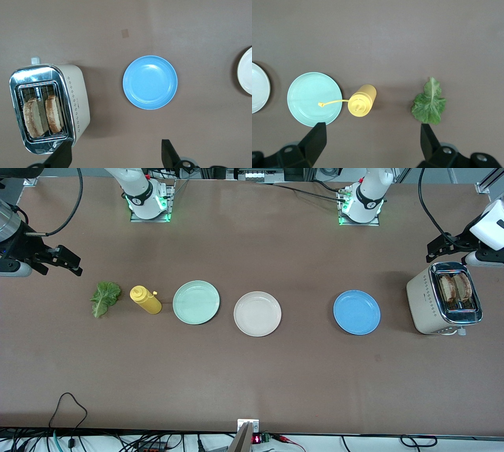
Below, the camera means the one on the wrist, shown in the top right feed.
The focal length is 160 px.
jaw tips to the green lettuce leaf seen at (x=429, y=104) forward along the tool axis (m):
0.389
lateral correction for the green lettuce leaf seen at (x=429, y=104) (m):
right: 0.169
sideways alignment to the yellow squeeze bottle seen at (x=361, y=101) (m):
left: 0.050
